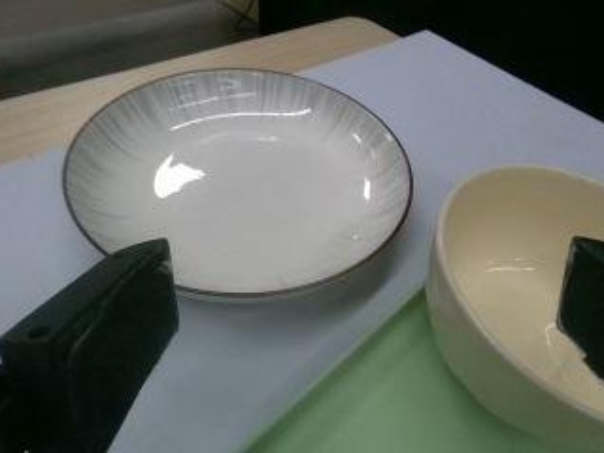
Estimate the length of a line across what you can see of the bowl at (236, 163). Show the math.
Physical span: about 17.3 cm
Opposite edges: (65, 185), (412, 185)
Span in pixels = 412 - 65 = 347 px
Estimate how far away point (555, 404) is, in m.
0.120
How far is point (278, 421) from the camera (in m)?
0.152
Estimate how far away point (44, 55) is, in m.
1.257
